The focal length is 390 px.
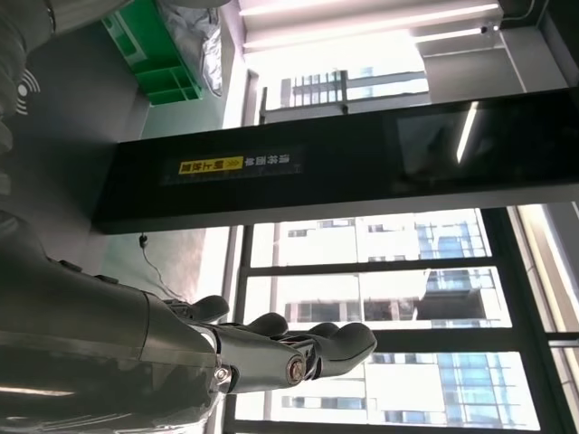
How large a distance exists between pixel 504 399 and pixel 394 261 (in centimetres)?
131.1

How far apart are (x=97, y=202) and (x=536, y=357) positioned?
11.071 feet

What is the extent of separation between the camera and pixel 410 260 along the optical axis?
3549 millimetres

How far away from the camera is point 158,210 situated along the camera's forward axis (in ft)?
1.731

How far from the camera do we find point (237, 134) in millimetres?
574

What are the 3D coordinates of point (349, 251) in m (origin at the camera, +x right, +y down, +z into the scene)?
(0.561, 0.329, 3.707)

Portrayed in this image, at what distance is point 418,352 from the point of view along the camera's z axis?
3.090 m

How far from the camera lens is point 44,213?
1.478ft

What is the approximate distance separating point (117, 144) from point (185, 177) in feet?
0.521

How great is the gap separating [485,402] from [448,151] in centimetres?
298.9

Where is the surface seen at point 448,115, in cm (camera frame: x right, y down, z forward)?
(20.8, -13.4, 52.2)

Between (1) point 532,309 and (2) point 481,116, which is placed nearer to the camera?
(2) point 481,116

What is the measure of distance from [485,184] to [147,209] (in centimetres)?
43.1

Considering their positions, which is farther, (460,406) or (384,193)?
(460,406)

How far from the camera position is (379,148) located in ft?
1.681

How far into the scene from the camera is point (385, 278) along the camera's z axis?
3489 mm

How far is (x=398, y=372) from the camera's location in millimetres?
3027

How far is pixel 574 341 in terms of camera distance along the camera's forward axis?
9.688ft

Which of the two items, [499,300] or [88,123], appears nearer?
[88,123]

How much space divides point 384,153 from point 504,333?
3.149 m

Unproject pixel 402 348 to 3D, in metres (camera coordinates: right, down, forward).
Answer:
(0.893, 1.050, 3.125)
